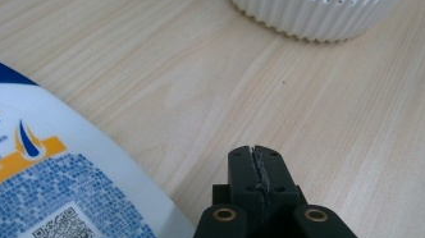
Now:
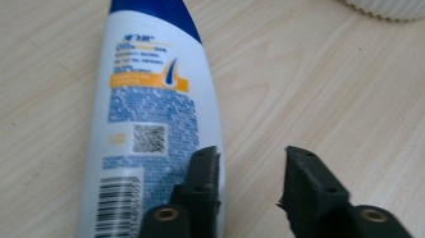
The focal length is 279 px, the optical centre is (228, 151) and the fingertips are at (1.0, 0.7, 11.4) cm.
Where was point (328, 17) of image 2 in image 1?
[245, 44]
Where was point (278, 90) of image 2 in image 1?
[178, 152]
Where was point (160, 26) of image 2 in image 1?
out of view
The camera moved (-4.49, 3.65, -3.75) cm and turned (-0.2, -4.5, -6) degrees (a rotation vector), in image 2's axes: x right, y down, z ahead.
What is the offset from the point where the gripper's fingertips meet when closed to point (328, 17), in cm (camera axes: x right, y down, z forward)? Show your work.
Match in image 1: (245, 44)
Lens distortion: small
With the camera's turn undone = (245, 44) rotated by (0.2, 4.5, 6) degrees = (278, 45)
Disparity in x = 278 - 328 = -50 px
Pixels from centre = 278 - 228 = 50 px
Depth = (focal length * move right - pixels from centre * move ahead) / disparity = (279 * (-4.49) - 50 * (-3.75)) / (-50) = (-1252.71 - (-187.5)) / (-50) = -1065.21 / (-50) = 21.3 cm
Right of the camera: about 7.7 cm
Down from the camera: about -10.3 cm
Offset = (right, down, depth) - fingertips = (7.7, -10.3, 21.3) - (1.0, 0.7, 11.4) = (6.7, -11.0, 9.9) cm
Between the fingers? no
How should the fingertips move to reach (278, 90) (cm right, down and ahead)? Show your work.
Match in image 1: (178, 152)
Lens distortion: small
With the camera's turn undone = (178, 152) rotated by (0.2, 4.5, 6) degrees = (201, 147)
Disparity in x = 201 - 278 = -77 px
Pixels from centre = 201 - 228 = -27 px
Depth = (focal length * move right - pixels from centre * move ahead) / disparity = (279 * (-4.49) - (-27) * (-3.75)) / (-77) = (-1252.71 - 101.25) / (-77) = -1353.96 / (-77) = 17.6 cm
Right of the camera = (x - centre x) * depth / focal length = (278 - 228) * 17.6 / 279 = 3.2 cm
Down from the camera = (y - centre y) * depth / focal length = (90 - 151) * 17.6 / 279 = -3.8 cm
Offset = (right, down, depth) - fingertips = (3.2, -3.8, 17.6) - (1.0, 0.7, 11.4) = (2.2, -4.5, 6.2) cm
Between the fingers? no
